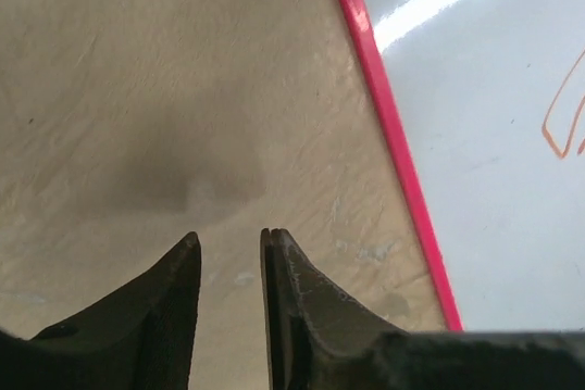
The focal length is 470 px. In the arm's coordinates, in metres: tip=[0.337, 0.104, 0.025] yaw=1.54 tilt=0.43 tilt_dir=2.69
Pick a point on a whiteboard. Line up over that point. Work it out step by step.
Whiteboard: pixel (530, 3)
Where the gripper would land: (231, 207)
Error right in the image ≈ 0.100 m
Error up in the image ≈ 0.068 m
Image right, in the arm's axes = (cos(yaw), sin(yaw)) = (cos(1.54), sin(1.54)) = (0.031, 1.000)
Image up, in the arm's axes = (-sin(yaw), cos(yaw)) = (-1.000, 0.031)
Move = error right · image right + error up · image up = 0.100 · (0.031, 1.000) + 0.068 · (-1.000, 0.031) = (-0.065, 0.102) m
Goal = tip + move = (0.337, 0.104) + (-0.065, 0.102) = (0.272, 0.206) m
Length of the move = √((-0.065)² + 0.102²) = 0.121 m
Lined up before the move (within 0.02 m)? 0.121 ≥ 0.02, so no
